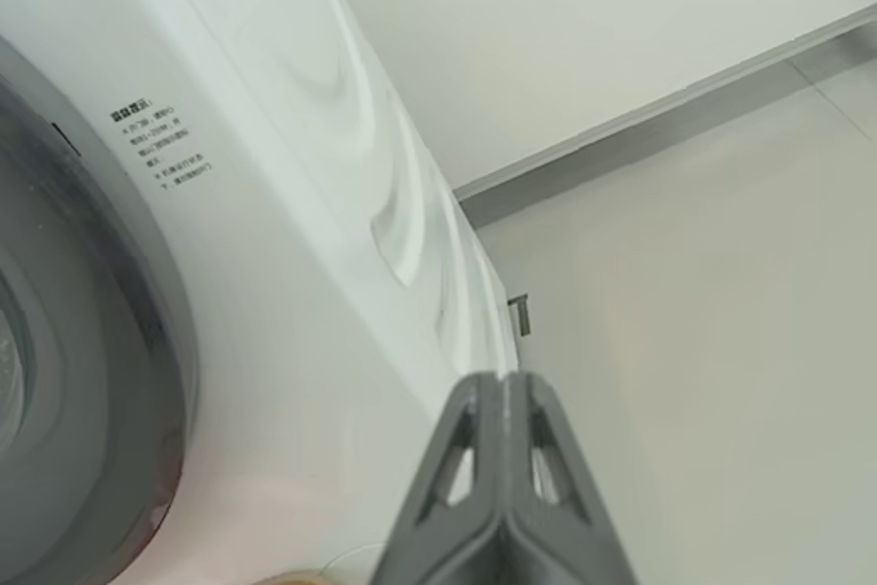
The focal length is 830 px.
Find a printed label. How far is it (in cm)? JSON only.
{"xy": [152, 127], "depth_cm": 38.5}
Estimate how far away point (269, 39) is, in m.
0.493
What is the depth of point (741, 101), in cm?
108.5
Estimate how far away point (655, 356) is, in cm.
78.7
